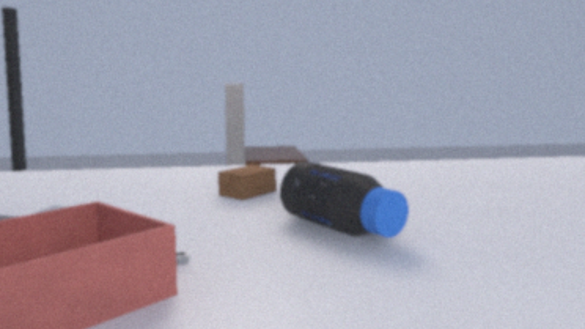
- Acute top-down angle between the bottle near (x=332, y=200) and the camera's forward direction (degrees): 37
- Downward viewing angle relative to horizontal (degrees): 10
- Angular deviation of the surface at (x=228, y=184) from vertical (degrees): 0
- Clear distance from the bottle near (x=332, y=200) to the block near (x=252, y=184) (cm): 6.9
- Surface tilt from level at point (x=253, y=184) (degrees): 90
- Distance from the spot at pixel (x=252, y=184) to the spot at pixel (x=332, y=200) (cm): 13.3
